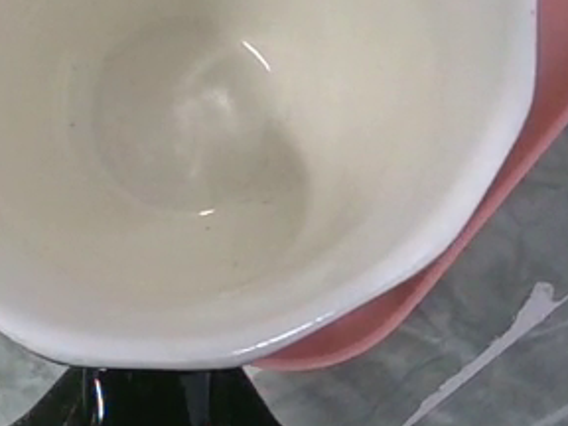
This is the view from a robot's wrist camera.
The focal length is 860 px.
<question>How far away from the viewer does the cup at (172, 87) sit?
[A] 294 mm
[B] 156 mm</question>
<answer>[B]</answer>
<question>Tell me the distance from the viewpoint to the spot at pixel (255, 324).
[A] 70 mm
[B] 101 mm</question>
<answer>[B]</answer>
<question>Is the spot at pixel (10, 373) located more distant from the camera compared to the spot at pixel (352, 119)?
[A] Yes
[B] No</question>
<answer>[A]</answer>
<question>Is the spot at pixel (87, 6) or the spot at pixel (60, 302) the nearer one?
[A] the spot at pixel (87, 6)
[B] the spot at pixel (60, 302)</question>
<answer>[B]</answer>
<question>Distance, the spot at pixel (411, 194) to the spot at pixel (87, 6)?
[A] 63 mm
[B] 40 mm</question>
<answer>[A]</answer>
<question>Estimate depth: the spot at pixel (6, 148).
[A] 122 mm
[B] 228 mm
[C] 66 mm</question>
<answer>[A]</answer>
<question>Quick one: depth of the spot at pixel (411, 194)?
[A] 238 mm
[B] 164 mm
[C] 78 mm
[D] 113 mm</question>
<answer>[D]</answer>
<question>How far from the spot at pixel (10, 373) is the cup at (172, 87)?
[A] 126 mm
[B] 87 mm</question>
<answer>[B]</answer>
